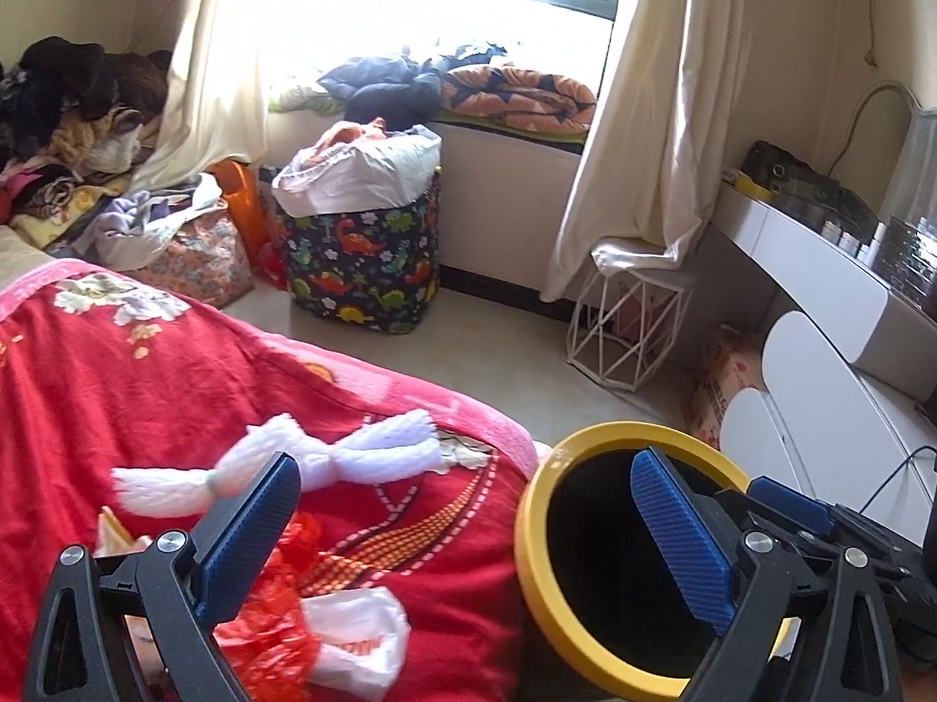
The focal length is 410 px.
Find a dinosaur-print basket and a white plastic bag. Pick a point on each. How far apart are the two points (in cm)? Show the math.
Dinosaur-print basket: at (367, 270), depth ≈ 114.4 cm
White plastic bag: at (381, 174), depth ≈ 99.9 cm
Offset in the image plane ≈ 24.3 cm
Depth offset = 114.4 − 99.9 = 14.5 cm
Straight-line distance = √(offset in the image plane² + depth offset²) = √(24.3² + 14.5²) = 28.3 cm
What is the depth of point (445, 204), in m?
1.416
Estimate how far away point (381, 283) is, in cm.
118.0
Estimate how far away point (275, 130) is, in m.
1.388
